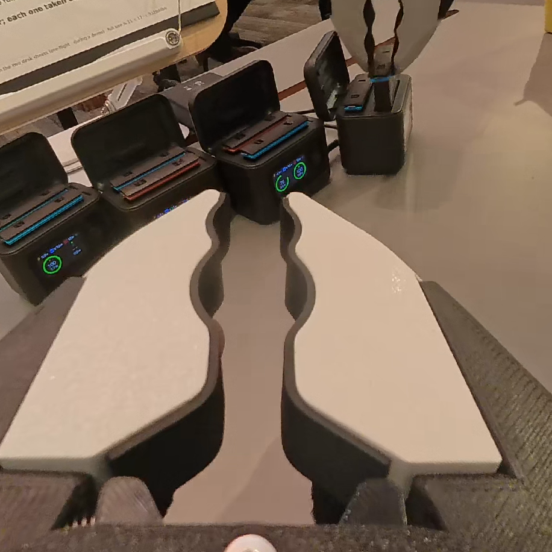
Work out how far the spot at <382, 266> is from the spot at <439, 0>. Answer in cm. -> 25 centimeters
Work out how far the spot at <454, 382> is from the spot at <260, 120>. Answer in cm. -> 30 centimeters
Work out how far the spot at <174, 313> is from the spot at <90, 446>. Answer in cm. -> 3 centimeters
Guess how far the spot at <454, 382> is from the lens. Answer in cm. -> 8 centimeters
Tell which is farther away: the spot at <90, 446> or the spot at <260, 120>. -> the spot at <260, 120>
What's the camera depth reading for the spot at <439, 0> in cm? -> 27 centimeters
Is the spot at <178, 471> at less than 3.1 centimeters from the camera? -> nope
